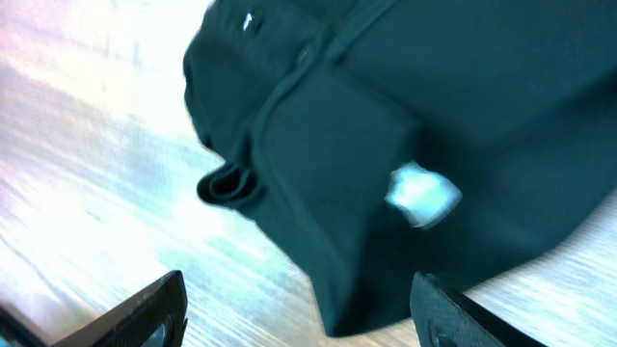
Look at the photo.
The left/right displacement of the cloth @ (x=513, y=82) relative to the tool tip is 11 centimeters to the right.
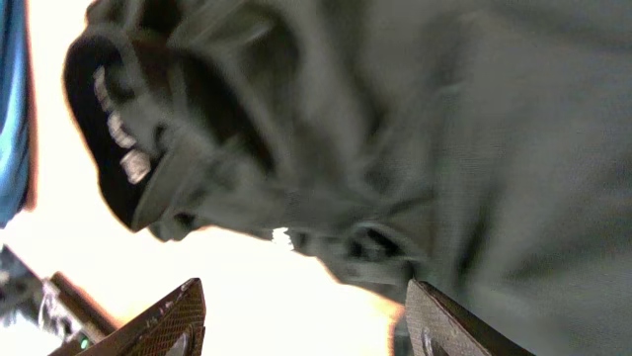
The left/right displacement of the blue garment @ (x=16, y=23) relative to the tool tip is 31 centimeters to the left.
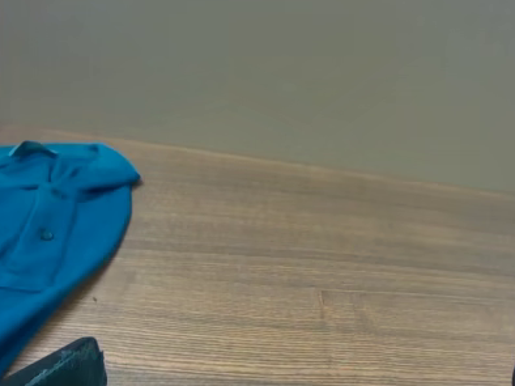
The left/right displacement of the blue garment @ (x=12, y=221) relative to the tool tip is 25 centimeters to the left.
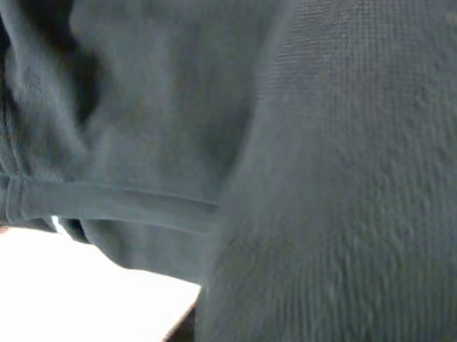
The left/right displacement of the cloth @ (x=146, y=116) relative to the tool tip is 5 centimeters to the left.
